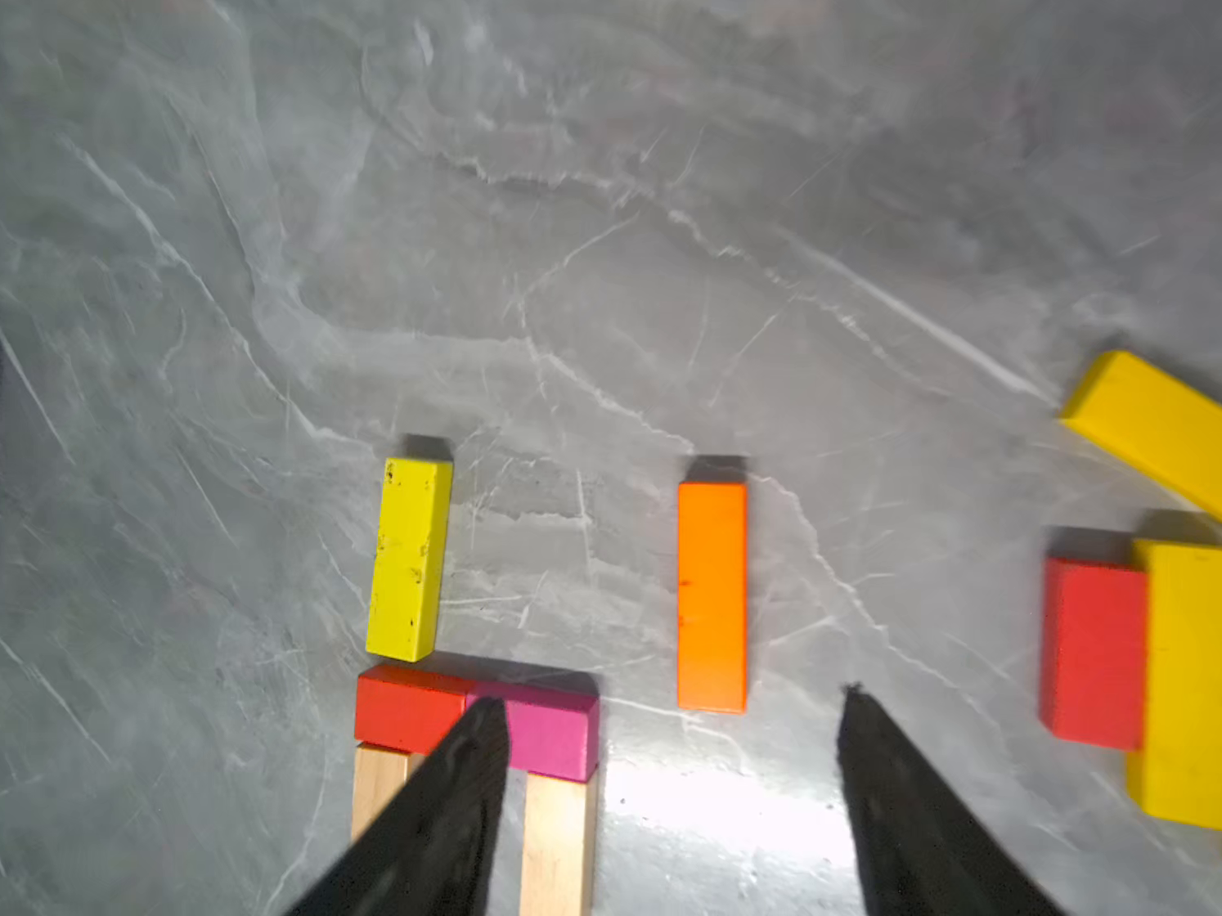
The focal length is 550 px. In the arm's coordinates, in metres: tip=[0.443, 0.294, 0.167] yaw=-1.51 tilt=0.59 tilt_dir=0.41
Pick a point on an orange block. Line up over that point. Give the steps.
Orange block: at (711, 599)
Where the gripper would land: (728, 578)
Error right in the image ≈ -0.007 m
Error up in the image ≈ -0.009 m
Image right, in the arm's axes = (cos(yaw), sin(yaw)) = (cos(-1.51), sin(-1.51)) = (0.061, -0.998)
Image up, in the arm's axes = (-sin(yaw), cos(yaw)) = (0.998, 0.061)
Move = error right × image right + error up × image up = -0.007 × (0.061, -0.998) + (-0.009) × (0.998, 0.061) = (-0.009, 0.006) m
New position = tip + move = (0.443, 0.294) + (-0.009, 0.006) = (0.434, 0.300) m
Length of the move = √((-0.009)² + 0.006²) = 0.011 m
Lined up before moving (within 0.02 m)? 0.011 < 0.02, so yes
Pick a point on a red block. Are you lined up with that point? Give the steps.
Red block: at (408, 709)
Where the gripper would land: (728, 578)
Error right in the image ≈ -0.149 m
Error up in the image ≈ -0.063 m
Image right, in the arm's axes = (cos(yaw), sin(yaw)) = (cos(-1.51), sin(-1.51)) = (0.061, -0.998)
Image up, in the arm's axes = (-sin(yaw), cos(yaw)) = (0.998, 0.061)
Move = error right × image right + error up × image up = -0.149 × (0.061, -0.998) + (-0.063) × (0.998, 0.061) = (-0.072, 0.145) m
New position = tip + move = (0.443, 0.294) + (-0.072, 0.145) = (0.371, 0.439) m
Length of the move = √((-0.072)² + 0.145²) = 0.162 m
Lined up (within 0.02 m)? 0.162 ≥ 0.02, so no
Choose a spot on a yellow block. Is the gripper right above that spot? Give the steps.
Yellow block: at (408, 559)
Where the gripper would land: (728, 578)
Error right in the image ≈ -0.151 m
Error up in the image ≈ 0.001 m
Image right, in the arm's axes = (cos(yaw), sin(yaw)) = (cos(-1.51), sin(-1.51)) = (0.061, -0.998)
Image up, in the arm's axes = (-sin(yaw), cos(yaw)) = (0.998, 0.061)
Move = error right × image right + error up × image up = -0.151 × (0.061, -0.998) + 0.001 × (0.998, 0.061) = (-0.008, 0.151) m
New position = tip + move = (0.443, 0.294) + (-0.008, 0.151) = (0.435, 0.445) m
Length of the move = √((-0.008)² + 0.151²) = 0.151 m
Lined up (within 0.02 m)? 0.151 ≥ 0.02, so no
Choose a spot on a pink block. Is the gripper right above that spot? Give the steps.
Pink block: at (548, 729)
Where the gripper would land: (728, 578)
Error right in the image ≈ -0.079 m
Error up in the image ≈ -0.065 m
Image right, in the arm's axes = (cos(yaw), sin(yaw)) = (cos(-1.51), sin(-1.51)) = (0.061, -0.998)
Image up, in the arm's axes = (-sin(yaw), cos(yaw)) = (0.998, 0.061)
Move = error right × image right + error up × image up = -0.079 × (0.061, -0.998) + (-0.065) × (0.998, 0.061) = (-0.070, 0.075) m
New position = tip + move = (0.443, 0.294) + (-0.070, 0.075) = (0.373, 0.369) m
Length of the move = √((-0.070)² + 0.075²) = 0.103 m
Lined up (within 0.02 m)? 0.103 ≥ 0.02, so no
